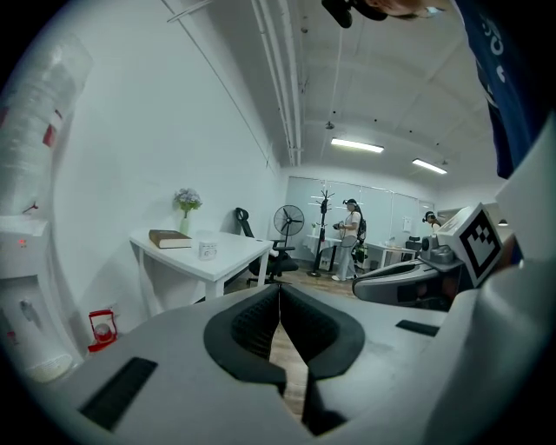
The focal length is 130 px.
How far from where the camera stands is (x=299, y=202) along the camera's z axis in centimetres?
378.1

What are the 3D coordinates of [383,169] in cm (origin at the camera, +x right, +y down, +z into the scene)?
(353.3, -178.2, 358.8)

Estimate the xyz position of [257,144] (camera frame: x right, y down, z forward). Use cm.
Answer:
(-36.8, -127.9, 198.3)

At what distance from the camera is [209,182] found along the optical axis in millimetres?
1102

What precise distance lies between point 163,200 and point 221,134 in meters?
0.851

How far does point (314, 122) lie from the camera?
2.850 m

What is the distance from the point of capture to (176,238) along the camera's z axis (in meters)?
0.533

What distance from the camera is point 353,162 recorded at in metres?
3.705

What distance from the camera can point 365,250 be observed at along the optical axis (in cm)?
327.5

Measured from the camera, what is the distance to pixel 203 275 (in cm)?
37.5

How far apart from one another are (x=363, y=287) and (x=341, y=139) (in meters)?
3.403

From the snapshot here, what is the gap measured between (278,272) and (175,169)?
1427mm

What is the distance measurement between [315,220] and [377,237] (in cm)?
207.9

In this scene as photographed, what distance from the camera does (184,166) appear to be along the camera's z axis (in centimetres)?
78.7

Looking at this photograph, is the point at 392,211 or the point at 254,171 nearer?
the point at 254,171

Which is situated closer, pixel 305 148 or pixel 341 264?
pixel 341 264

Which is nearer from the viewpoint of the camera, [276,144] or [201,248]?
[201,248]

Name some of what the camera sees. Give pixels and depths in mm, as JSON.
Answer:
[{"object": "small jar", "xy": [207, 250], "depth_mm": 467}]
